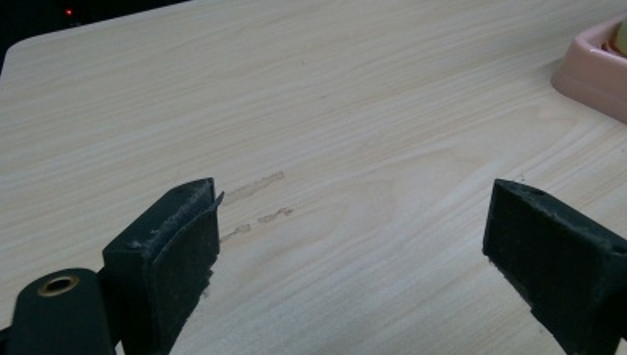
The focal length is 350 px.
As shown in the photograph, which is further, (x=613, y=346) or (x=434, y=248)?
(x=434, y=248)

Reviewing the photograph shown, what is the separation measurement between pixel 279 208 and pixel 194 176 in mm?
59

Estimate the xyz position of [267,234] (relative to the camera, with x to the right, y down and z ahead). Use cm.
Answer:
(-2.3, 2.9, 17.9)

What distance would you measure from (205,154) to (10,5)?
3.511 feet

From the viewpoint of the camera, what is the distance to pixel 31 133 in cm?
24.9

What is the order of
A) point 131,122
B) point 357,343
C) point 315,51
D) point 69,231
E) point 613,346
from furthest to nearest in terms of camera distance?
point 315,51 > point 131,122 > point 69,231 > point 357,343 > point 613,346

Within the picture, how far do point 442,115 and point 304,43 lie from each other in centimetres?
14.3

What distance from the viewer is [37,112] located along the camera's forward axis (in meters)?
0.265

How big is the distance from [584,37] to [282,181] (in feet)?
0.720

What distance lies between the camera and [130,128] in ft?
0.804

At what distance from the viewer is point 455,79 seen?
0.257m

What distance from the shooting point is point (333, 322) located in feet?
0.484

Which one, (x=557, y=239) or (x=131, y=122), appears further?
(x=131, y=122)

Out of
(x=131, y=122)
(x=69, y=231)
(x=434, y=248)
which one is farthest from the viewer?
(x=131, y=122)

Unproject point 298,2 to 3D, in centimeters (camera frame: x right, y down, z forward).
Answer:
(-1.6, -18.6, 36.7)

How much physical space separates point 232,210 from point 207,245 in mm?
104

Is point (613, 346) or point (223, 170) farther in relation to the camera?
point (223, 170)

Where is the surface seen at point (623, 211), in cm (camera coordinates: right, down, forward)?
(15.7, 1.8, 17.2)

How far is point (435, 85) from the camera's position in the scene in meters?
0.253

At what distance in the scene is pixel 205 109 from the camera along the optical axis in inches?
9.96

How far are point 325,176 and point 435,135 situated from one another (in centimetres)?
7.7

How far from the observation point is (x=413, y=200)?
0.186 m

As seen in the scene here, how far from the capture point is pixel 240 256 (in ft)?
0.563
